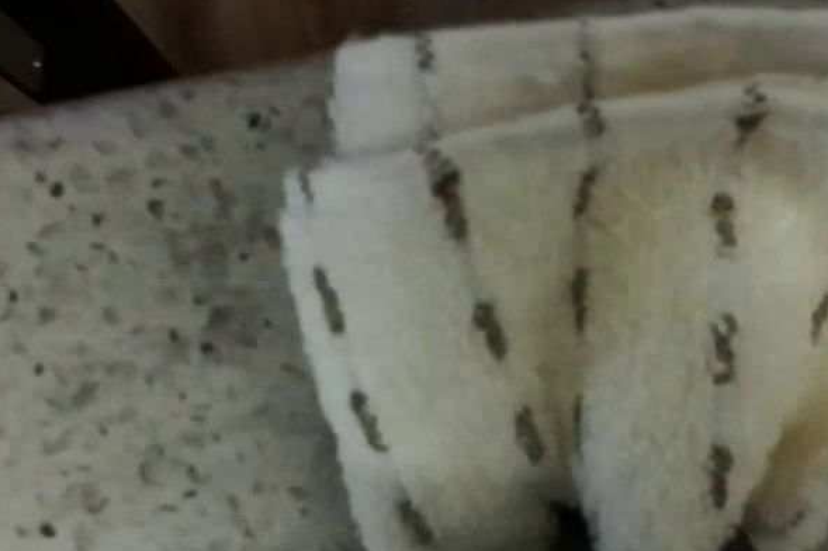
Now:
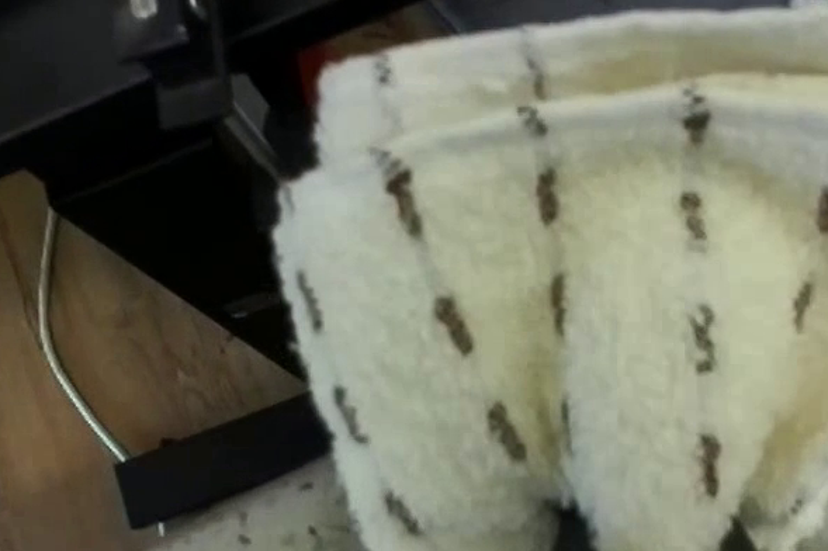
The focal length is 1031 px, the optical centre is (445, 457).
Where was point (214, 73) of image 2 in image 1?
out of view
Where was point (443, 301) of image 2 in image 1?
moved
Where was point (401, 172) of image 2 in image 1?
moved
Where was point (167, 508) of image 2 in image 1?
out of view
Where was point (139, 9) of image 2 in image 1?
out of view
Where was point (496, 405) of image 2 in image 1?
moved
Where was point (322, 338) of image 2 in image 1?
moved
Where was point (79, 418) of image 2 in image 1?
out of view
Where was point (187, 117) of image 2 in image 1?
out of view
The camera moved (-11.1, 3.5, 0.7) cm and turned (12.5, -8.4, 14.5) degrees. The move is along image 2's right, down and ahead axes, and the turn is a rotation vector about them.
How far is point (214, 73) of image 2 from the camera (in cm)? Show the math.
Match in image 1: out of view, so can't triangulate
Depth by eye ≈ 23.1 cm
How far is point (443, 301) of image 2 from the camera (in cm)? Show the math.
Match in image 1: it moved, so can't triangulate
Depth by eye ≈ 14.5 cm
